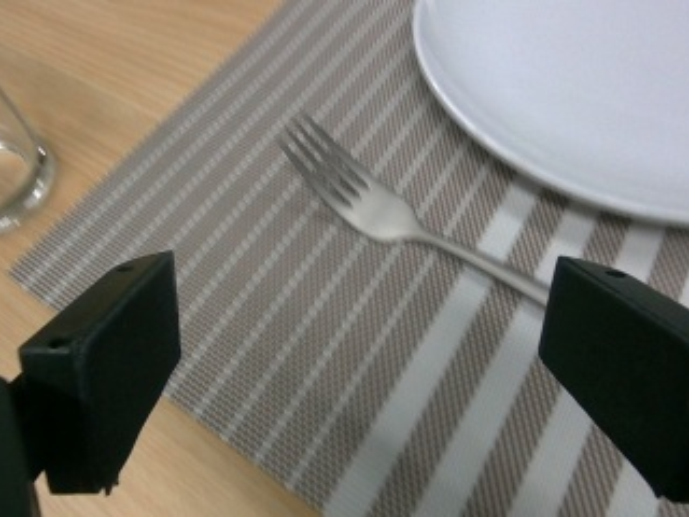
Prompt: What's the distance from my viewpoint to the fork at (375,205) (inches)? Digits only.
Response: 7.3

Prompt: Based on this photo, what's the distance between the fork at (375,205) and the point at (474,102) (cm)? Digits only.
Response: 6.4

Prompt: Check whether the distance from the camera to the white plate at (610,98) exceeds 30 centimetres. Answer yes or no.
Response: No

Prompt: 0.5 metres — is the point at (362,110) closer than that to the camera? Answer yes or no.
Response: Yes

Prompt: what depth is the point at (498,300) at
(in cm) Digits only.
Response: 16.9

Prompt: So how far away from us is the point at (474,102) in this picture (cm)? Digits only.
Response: 20.1

